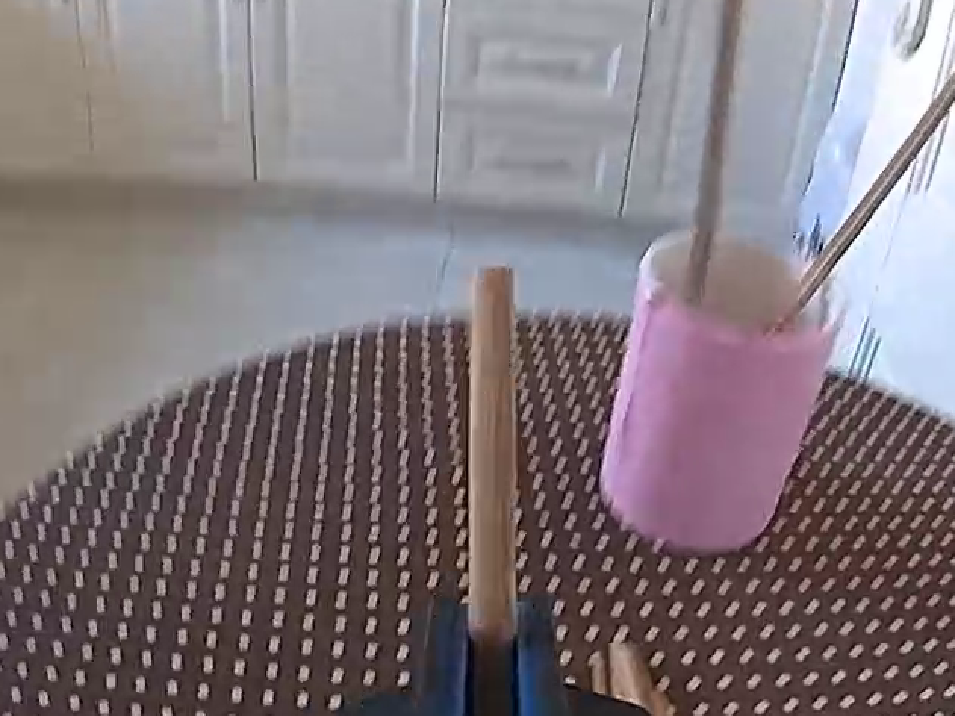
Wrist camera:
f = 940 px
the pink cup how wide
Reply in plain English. I'd say 75 millimeters.
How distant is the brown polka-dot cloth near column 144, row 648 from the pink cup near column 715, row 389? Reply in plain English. Approximately 225 millimeters.
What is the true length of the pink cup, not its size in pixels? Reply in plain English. It's 125 millimeters long.
